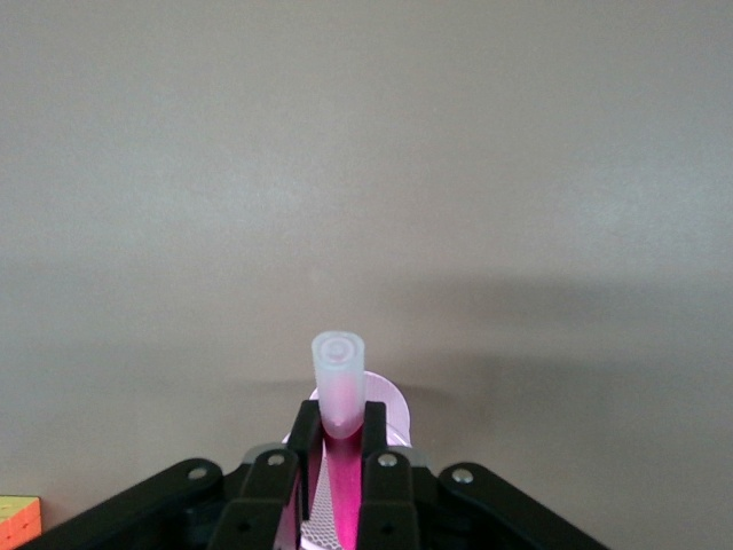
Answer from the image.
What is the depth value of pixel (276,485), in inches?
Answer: The camera is 4.2 inches from pixel (276,485).
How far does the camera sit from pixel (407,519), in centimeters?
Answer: Depth: 8.8 centimeters.
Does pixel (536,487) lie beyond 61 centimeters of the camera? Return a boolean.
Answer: False
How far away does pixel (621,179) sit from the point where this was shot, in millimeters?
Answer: About 326 millimeters.
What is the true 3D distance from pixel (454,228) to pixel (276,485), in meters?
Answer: Approximately 0.258 meters.
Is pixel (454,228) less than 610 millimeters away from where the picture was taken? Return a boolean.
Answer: True
